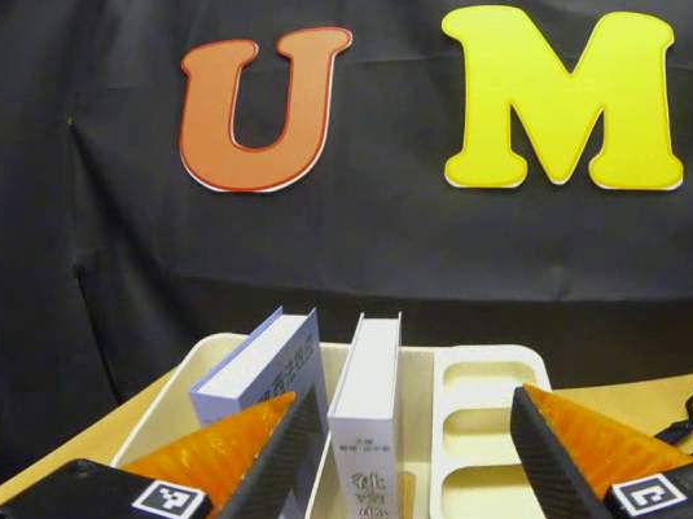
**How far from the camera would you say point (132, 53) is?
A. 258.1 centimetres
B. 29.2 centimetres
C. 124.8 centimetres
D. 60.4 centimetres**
D

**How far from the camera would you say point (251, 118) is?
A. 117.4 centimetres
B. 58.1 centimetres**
B

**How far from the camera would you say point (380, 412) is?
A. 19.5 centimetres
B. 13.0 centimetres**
A

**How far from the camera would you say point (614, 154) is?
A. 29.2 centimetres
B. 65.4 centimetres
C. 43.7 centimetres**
C

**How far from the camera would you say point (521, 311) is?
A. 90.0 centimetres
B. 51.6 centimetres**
B

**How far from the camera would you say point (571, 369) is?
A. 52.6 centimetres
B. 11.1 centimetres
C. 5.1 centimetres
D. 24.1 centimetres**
A

